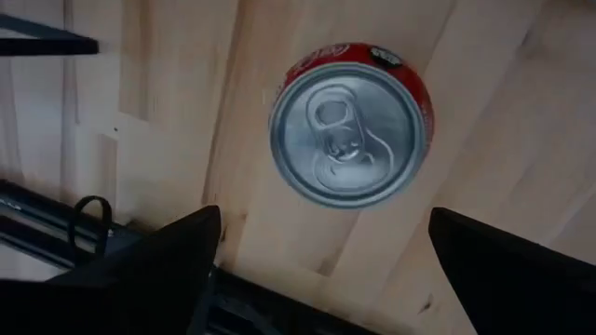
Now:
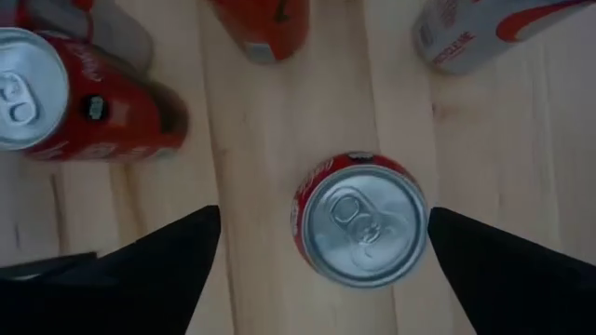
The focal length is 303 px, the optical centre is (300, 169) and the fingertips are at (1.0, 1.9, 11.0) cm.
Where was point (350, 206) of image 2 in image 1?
[337, 112]
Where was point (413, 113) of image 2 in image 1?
[495, 35]
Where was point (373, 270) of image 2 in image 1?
[332, 189]
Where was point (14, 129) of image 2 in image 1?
out of view
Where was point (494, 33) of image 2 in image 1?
out of view
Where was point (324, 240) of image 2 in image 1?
[293, 133]
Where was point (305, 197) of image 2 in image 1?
[293, 78]
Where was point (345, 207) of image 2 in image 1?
[331, 110]
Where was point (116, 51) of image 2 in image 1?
out of view
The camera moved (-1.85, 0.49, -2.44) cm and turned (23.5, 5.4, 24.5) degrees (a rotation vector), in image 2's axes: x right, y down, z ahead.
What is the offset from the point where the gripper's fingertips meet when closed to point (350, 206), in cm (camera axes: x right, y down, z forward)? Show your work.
In image 1: (337, 112)
Lens distortion: small
Corrected for the turn = (337, 112) rotated by (-23.5, -5.4, -24.5) degrees = (308, 230)
Disparity in x = 308 - 350 = -42 px
Pixels from centre = 308 - 300 = 8 px
Depth = (focal length * move right - pixels from centre * move ahead) / disparity = (303 * (-1.85) - 8 * (-2.44)) / (-42) = (-560.55 - (-19.52)) / (-42) = -541.03 / (-42) = 12.9 cm
Right of the camera = (x - centre x) * depth / focal length = (350 - 300) * 12.9 / 303 = 2.1 cm
Down from the camera = (y - centre y) * depth / focal length = (206 - 169) * 12.9 / 303 = 1.6 cm
From the fingertips = (right, down, depth) - fingertips = (2.1, 1.6, 12.9) - (1.0, 1.9, 11.0) = (1.1, -0.3, 1.9) cm
If I closed now, would that point be between the fingertips? no
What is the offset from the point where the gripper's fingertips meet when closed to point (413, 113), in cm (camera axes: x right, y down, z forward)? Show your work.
In image 1: (495, 35)
Lens distortion: small
Corrected for the turn = (495, 35) rotated by (-23.5, -5.4, -24.5) degrees = (400, 116)
Disparity in x = 400 - 413 = -13 px
Pixels from centre = 400 - 300 = 100 px
Depth = (focal length * move right - pixels from centre * move ahead) / disparity = (303 * (-1.85) - 100 * (-2.44)) / (-13) = (-560.55 - (-244)) / (-13) = -316.55 / (-13) = 24.4 cm
Right of the camera = (x - centre x) * depth / focal length = (413 - 300) * 24.4 / 303 = 9.1 cm
Down from the camera = (y - centre y) * depth / focal length = (113 - 169) * 24.4 / 303 = -4.5 cm
From the fingertips = (right, down, depth) - fingertips = (9.1, -4.5, 24.4) - (1.0, 1.9, 11.0) = (8.1, -6.4, 13.4) cm
If I closed now, would that point be between the fingertips? no
